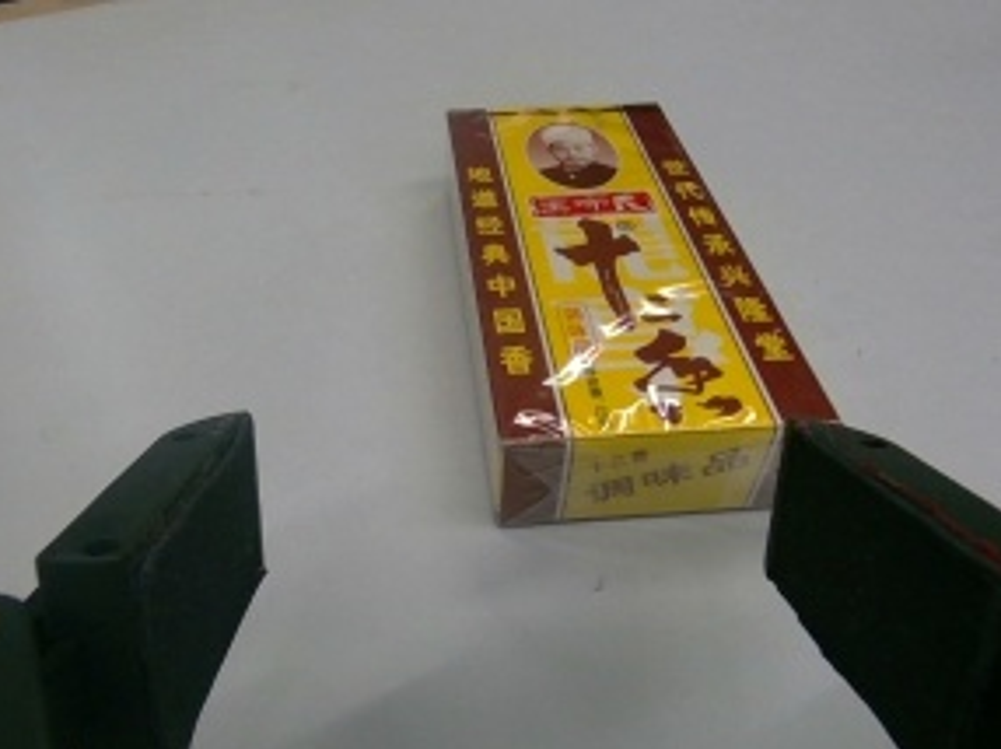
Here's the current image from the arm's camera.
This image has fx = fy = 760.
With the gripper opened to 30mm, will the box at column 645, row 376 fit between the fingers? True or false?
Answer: false
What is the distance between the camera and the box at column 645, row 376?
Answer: That's 13.3cm.
